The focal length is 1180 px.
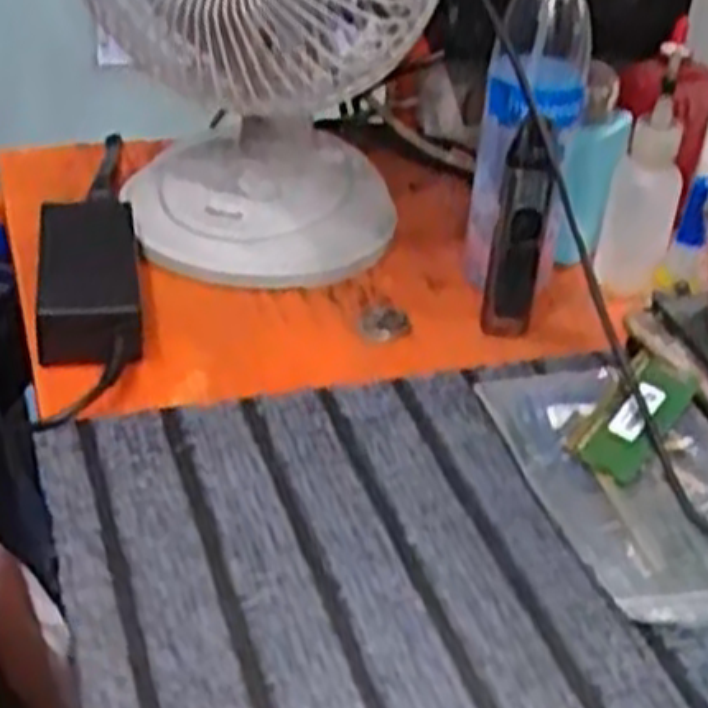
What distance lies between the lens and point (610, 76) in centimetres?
63.4

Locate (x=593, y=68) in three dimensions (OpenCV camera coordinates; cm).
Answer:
(12.7, -15.2, 62.2)

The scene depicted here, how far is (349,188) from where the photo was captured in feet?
2.225

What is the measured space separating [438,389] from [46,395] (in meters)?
0.183

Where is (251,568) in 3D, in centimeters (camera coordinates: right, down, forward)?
(-3.8, 8.0, 44.3)

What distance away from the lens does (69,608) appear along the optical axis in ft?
1.397

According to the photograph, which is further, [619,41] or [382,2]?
[619,41]

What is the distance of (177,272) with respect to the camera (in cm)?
62.7

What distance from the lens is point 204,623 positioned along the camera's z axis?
1.378 ft

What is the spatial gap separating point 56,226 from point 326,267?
0.145m

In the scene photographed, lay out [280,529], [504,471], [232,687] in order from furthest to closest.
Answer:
[504,471] > [280,529] > [232,687]

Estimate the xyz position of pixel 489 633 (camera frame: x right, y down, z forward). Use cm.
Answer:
(4.9, 10.0, 42.8)

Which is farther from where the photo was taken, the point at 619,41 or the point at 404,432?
the point at 619,41

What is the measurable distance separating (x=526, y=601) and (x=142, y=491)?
15.4 centimetres

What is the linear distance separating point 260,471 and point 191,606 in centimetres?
7.6

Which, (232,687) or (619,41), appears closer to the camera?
(232,687)

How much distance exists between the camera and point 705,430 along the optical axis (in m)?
0.495

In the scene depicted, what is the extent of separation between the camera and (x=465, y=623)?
43.0 cm

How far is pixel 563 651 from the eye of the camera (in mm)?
420

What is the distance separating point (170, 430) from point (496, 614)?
0.533 ft

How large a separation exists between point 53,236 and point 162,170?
11.7cm

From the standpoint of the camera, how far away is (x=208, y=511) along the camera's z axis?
0.470 m

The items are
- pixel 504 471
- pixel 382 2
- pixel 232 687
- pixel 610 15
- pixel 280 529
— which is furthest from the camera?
pixel 610 15
